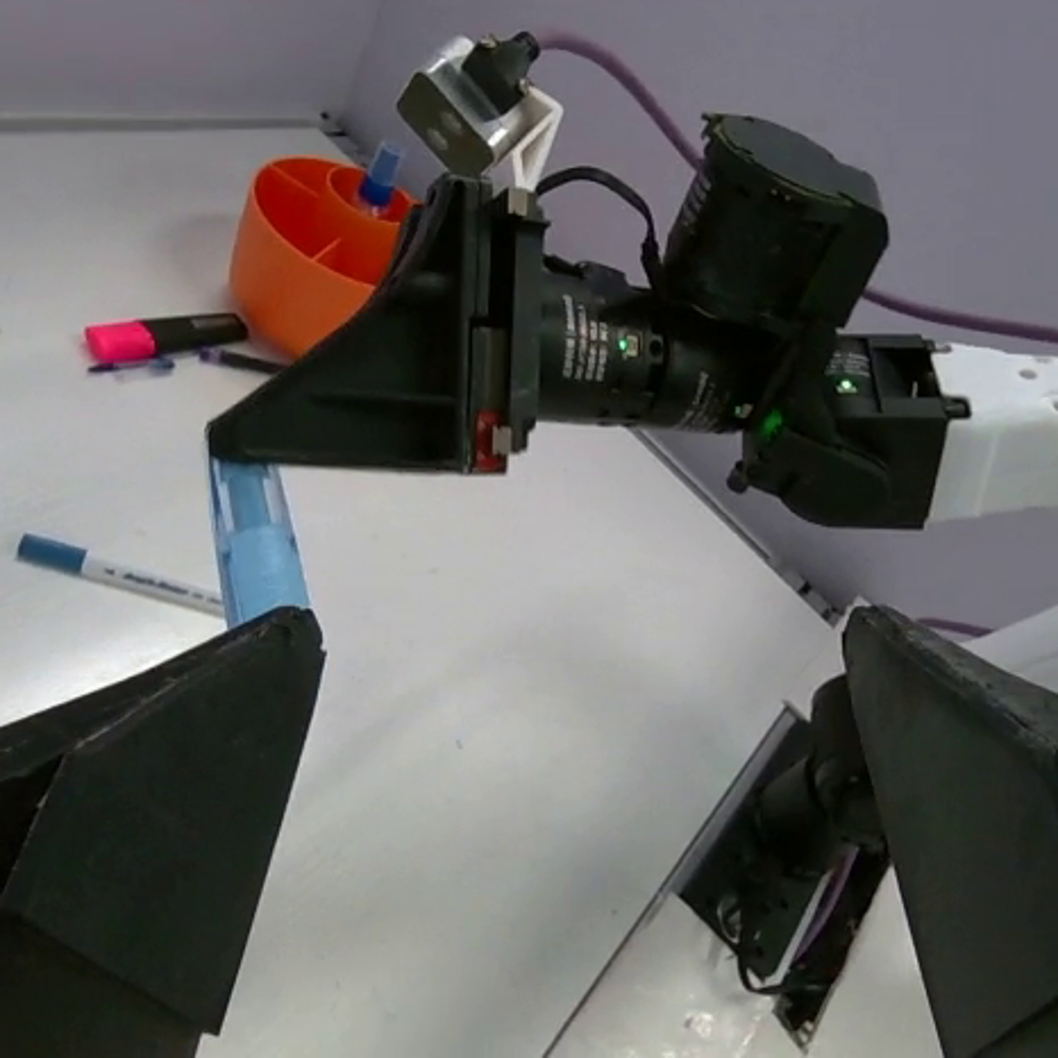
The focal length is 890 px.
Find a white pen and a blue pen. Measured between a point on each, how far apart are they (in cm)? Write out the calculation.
White pen: at (46, 552), depth: about 45.0 cm
Blue pen: at (378, 185), depth: about 60.5 cm
Gap in the image plane: about 27.8 cm
Depth gap = 60.5 - 45.0 = 15.5 cm
Total distance = sqrt(gap in the image plane^2 + depth gap^2) = sqrt(27.8^2 + 15.5^2) = 31.8 cm
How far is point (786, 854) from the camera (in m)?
0.56
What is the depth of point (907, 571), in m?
0.80
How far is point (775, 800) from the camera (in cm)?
57.0
